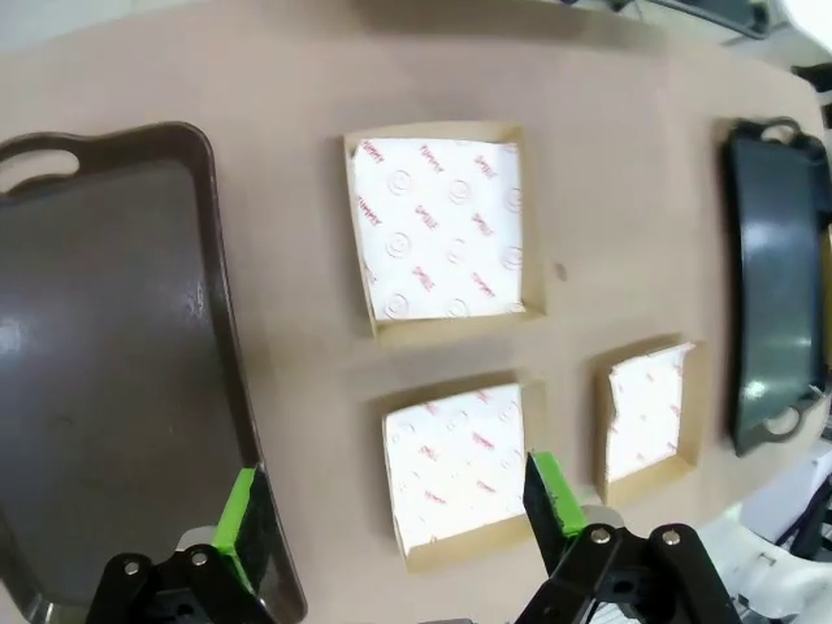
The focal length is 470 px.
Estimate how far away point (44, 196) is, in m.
0.254
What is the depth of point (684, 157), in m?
0.400
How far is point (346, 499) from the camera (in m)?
0.350
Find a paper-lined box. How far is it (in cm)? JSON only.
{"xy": [449, 247], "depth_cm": 34.1}
